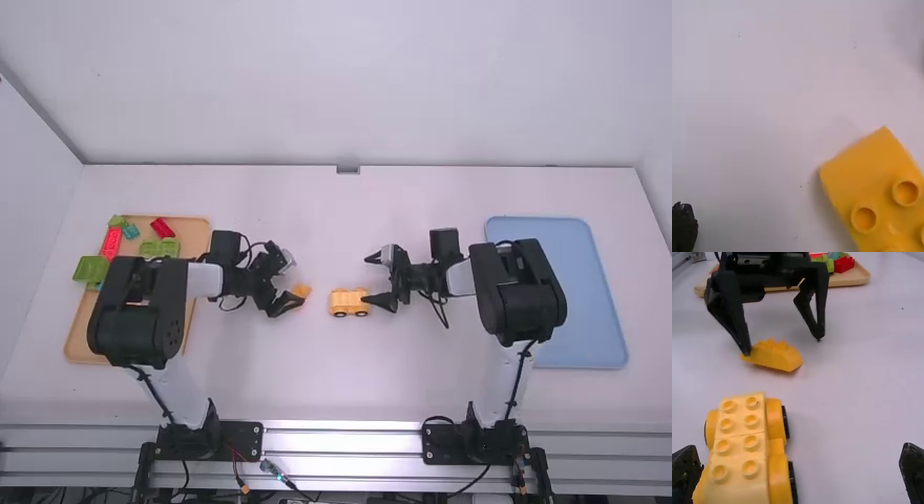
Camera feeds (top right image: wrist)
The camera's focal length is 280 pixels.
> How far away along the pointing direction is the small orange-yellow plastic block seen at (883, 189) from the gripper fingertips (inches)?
0.3 inches.
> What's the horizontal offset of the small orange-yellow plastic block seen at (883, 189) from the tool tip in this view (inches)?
0.7 inches right.
